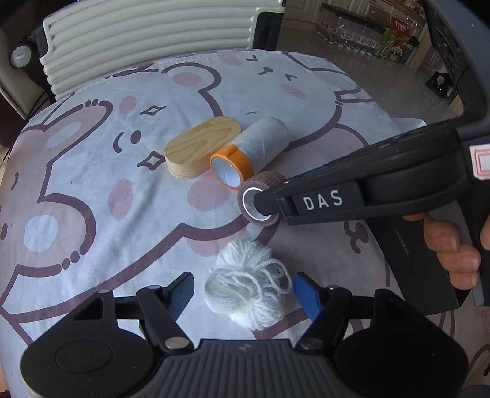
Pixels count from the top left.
Shifting the brown bandage roll which way, left or right in the camera view, would widen the horizontal gap between it and the wooden oval block at (187, 154)? -> right
Viewing this photo on a small screen that starts at the top and scrolls down, which of the white yarn ball or the brown bandage roll comes into view last? -> the white yarn ball
If I drag the wooden oval block at (187, 154) straight away from the brown bandage roll, which way does it move in the image, left or right? -> left
With scissors working down from the picture's top, which of the white yarn ball or the brown bandage roll do they reach first? -> the brown bandage roll
Assuming identical actual sizes, which would cover more pixels: the wooden oval block at (187, 154) or the white yarn ball? -> the white yarn ball
